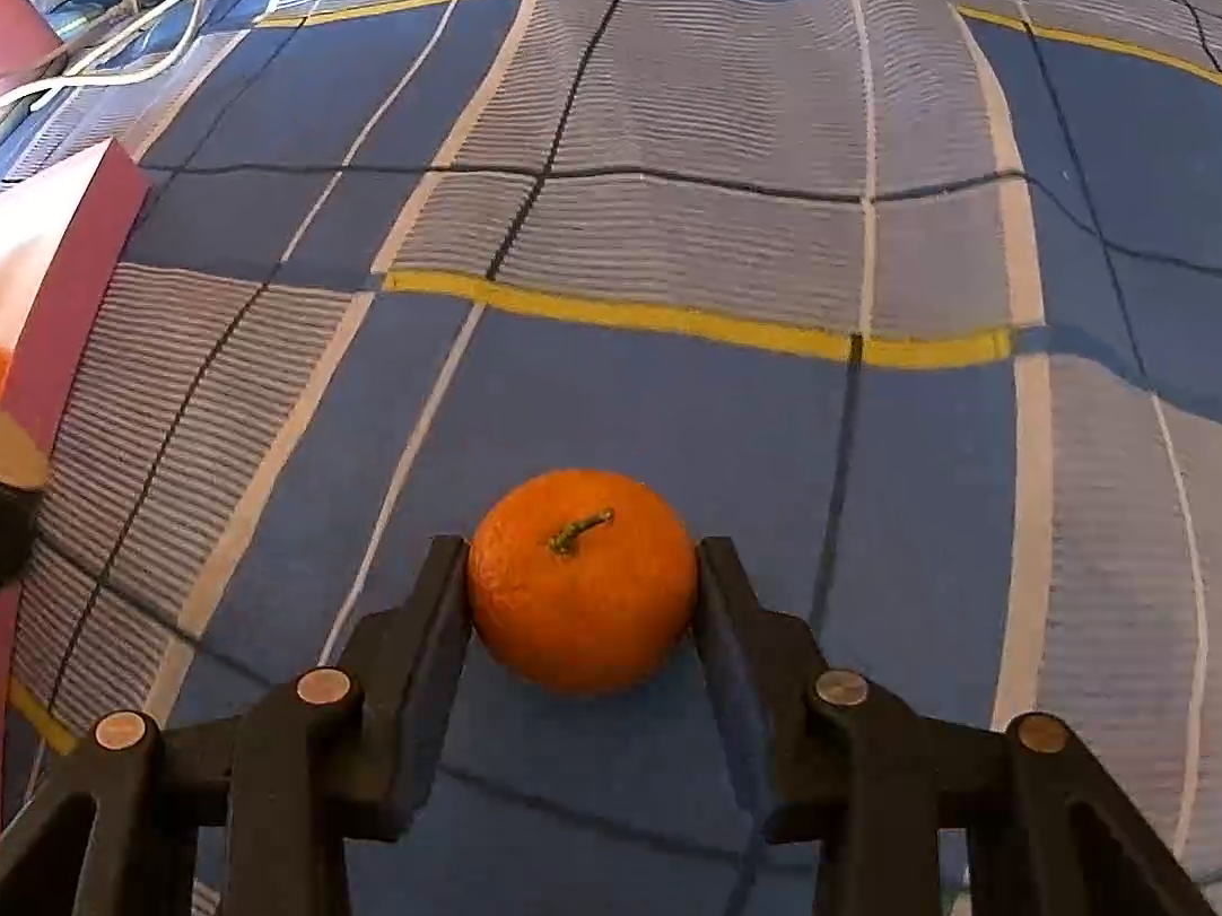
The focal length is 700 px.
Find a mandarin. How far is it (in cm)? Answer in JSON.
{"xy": [585, 582], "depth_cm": 10.0}
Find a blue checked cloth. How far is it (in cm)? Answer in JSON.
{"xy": [822, 147], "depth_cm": 18.4}
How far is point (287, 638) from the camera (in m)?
0.136
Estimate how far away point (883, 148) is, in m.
0.176
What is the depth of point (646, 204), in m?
0.186
